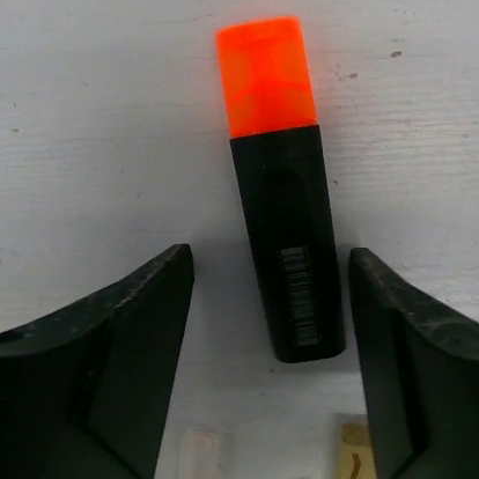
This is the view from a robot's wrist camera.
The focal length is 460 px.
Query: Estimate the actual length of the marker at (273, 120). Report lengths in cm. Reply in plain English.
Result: Estimated 10.4 cm.
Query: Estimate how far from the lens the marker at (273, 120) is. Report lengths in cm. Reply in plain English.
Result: Approximately 13.2 cm.
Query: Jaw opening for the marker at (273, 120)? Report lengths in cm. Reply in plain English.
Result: 2.6 cm or so.
